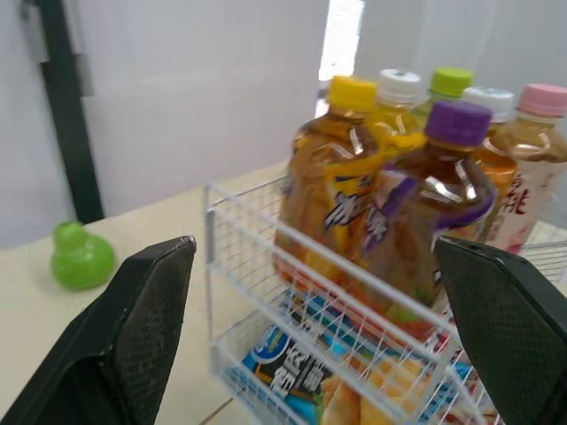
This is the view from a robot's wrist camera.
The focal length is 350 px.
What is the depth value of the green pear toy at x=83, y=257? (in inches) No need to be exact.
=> The green pear toy at x=83, y=257 sits about 17 in away.
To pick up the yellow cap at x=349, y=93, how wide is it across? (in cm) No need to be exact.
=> Roughly 2 cm.
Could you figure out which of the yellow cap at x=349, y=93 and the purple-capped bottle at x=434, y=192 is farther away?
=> My answer is the yellow cap.
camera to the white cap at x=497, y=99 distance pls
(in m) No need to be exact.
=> The depth is 0.23 m.
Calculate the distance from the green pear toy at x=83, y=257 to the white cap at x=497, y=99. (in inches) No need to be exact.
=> About 18 in.
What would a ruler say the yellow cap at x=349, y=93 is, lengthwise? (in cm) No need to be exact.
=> I'd put the yellow cap at x=349, y=93 at 3 cm.
